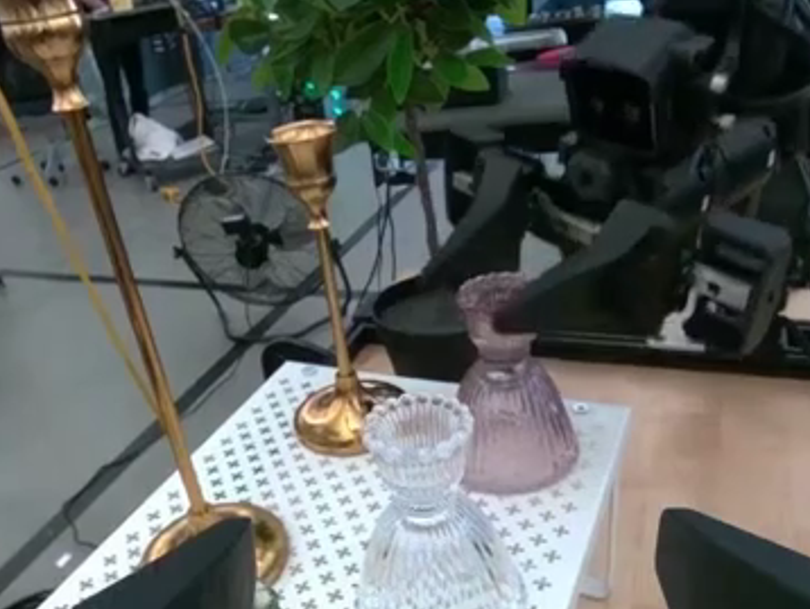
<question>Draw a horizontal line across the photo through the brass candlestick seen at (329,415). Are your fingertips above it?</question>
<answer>No.</answer>
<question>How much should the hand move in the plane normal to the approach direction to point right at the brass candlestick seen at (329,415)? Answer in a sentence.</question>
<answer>The alignment correction needed for the brass candlestick seen at (329,415) in the end effector's frame is 41 mm left and 83 mm down.</answer>
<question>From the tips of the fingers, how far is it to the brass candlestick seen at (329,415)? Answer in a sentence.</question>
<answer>Measured from the fingertips, the brass candlestick seen at (329,415) is 291 mm away.</answer>
